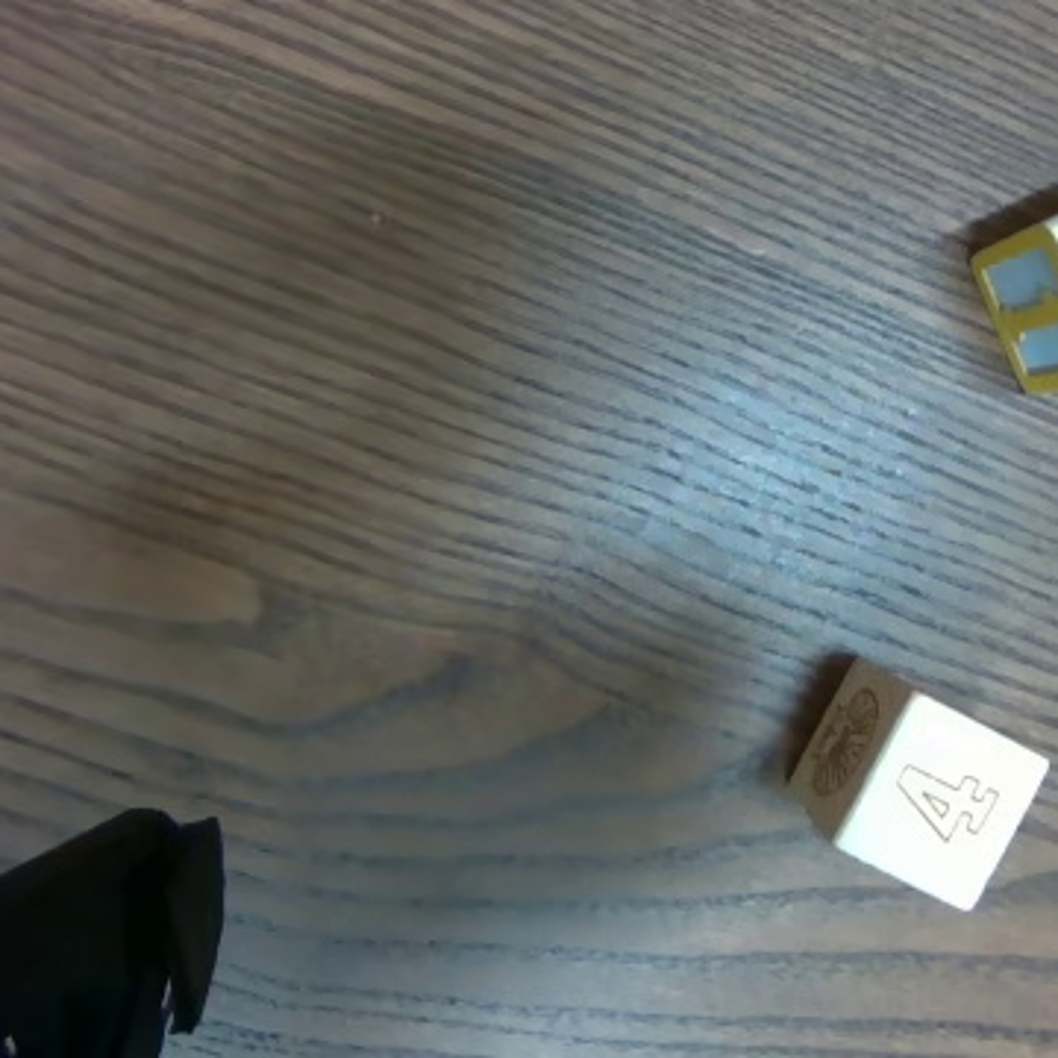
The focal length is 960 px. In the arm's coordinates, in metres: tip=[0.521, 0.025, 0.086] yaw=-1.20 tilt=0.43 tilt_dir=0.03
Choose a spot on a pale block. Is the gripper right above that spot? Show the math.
Pale block: pixel (918, 783)
Spot straight below the gripper: (580, 685)
Offset right in the image ~ 0.055 m
Offset up in the image ~ -0.012 m
Image right, in the arm's axes = (cos(yaw), sin(yaw)) = (cos(-1.20), sin(-1.20)) = (0.362, -0.932)
Image up, in the arm's axes = (-sin(yaw), cos(yaw)) = (0.932, 0.362)
Move = offset right * image right + offset up * image up = 0.055 * (0.362, -0.932) + (-0.012) * (0.932, 0.362) = (0.009, -0.056) m
Goal = tip + move = (0.521, 0.025) + (0.009, -0.056) = (0.530, -0.031) m
Length of the move = sqrt(0.009**2 + (-0.056)**2) = 0.057 m
Lined up (within 0.02 m)? 0.057 >= 0.02, so no
